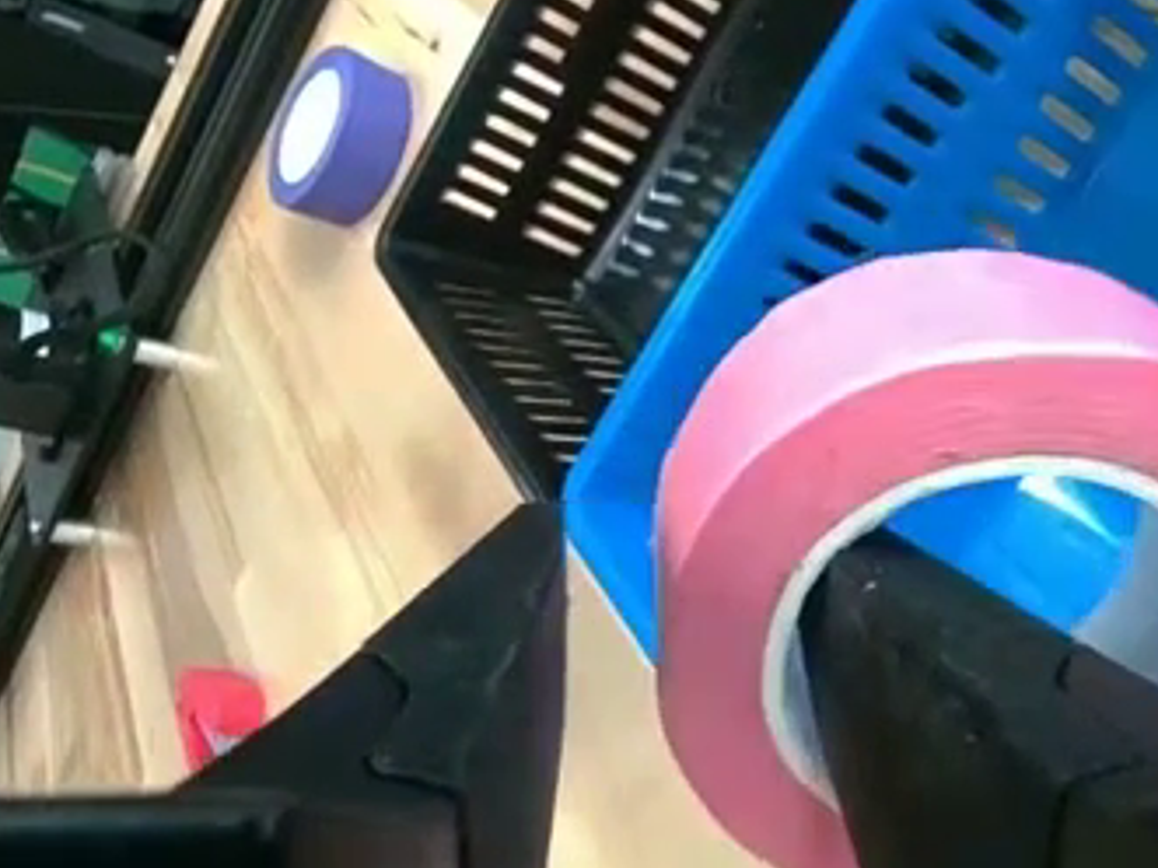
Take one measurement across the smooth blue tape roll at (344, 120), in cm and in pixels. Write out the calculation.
True size ≈ 5.9 cm
Edges: (308, 214), (373, 63)
Size in the image = √((373 - 308)² + (214 - 63)²) = 164 px
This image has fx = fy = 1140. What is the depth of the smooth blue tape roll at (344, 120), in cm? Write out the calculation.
Distance from the camera = focal length × true size / size in the image = 1140 × 5.9 / 164 = 41.0 cm
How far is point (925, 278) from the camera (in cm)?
9.8
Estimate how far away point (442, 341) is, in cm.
24.1
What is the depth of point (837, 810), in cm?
10.0
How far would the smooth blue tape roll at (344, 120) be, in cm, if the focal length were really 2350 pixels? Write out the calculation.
Distance from the camera = focal length × true size / size in the image = 2350 × 5.9 / 164 = 84.5 cm
